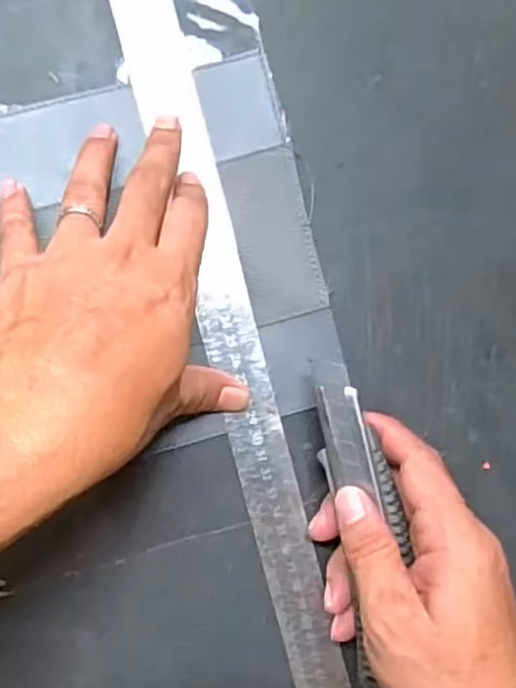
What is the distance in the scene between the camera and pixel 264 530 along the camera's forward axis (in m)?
0.36

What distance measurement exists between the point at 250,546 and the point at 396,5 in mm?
284

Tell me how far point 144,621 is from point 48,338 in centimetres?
16.7

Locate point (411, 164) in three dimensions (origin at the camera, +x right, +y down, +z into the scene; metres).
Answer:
(0.077, -0.088, 0.387)

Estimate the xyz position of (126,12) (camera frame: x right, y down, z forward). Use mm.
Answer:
(-65, -156, 365)

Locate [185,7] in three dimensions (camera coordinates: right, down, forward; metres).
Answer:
(-0.036, -0.159, 0.370)

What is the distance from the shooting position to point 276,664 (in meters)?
0.35

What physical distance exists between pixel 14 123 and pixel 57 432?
0.595 feet

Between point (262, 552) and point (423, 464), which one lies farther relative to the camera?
point (262, 552)

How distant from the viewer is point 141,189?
1.039ft

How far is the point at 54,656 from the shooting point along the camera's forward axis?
0.33m

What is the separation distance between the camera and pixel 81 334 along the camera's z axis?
26.2cm

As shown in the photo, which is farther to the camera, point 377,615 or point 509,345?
point 509,345

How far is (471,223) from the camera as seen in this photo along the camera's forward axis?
1.284 feet

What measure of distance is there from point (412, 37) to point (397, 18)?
0.01 meters

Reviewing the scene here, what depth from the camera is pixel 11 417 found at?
0.778 ft

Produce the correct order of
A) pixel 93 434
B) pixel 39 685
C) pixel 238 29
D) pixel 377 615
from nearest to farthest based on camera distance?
1. pixel 93 434
2. pixel 377 615
3. pixel 39 685
4. pixel 238 29

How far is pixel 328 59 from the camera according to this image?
38.4 cm

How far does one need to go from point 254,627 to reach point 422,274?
202mm

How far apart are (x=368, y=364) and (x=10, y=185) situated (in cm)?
19.5

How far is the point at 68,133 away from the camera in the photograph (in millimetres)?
357

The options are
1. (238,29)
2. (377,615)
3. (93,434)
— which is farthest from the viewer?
(238,29)
